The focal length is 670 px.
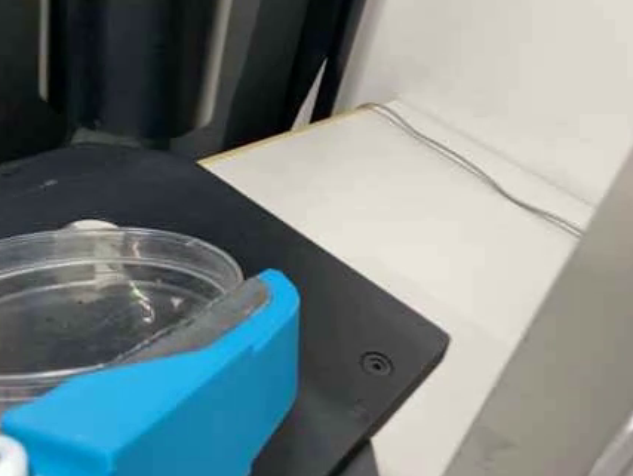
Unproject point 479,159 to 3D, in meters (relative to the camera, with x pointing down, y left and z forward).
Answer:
(-0.103, -0.214, 0.863)

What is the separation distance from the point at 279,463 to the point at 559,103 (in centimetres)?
73.4

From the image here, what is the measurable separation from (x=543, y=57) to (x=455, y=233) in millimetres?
283

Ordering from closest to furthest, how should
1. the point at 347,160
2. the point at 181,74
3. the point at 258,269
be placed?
the point at 181,74
the point at 258,269
the point at 347,160

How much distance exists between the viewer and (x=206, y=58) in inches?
6.80

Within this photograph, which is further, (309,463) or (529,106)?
(529,106)

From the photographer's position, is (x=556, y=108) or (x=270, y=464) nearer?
(x=270, y=464)

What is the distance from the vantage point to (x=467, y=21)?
0.860 m

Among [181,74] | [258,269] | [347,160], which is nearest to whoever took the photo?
[181,74]

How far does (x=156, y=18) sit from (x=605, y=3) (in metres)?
0.740

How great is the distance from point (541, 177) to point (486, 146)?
0.085 m

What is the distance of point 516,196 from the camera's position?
804 mm

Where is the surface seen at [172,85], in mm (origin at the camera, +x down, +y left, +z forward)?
(-38, 36, 169)

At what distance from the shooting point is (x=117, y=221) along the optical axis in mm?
276

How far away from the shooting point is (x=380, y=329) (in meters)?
0.266

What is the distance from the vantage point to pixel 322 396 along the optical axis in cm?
23.2

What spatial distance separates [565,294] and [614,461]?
0.366ft

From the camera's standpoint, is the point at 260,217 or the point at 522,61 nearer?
the point at 260,217

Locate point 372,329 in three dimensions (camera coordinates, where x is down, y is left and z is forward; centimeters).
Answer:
(3.7, -2.2, 26.5)

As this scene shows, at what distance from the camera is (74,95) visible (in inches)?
6.64

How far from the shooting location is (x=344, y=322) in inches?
10.43

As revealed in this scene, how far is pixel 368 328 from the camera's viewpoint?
0.871 ft

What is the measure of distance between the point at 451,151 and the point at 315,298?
627mm
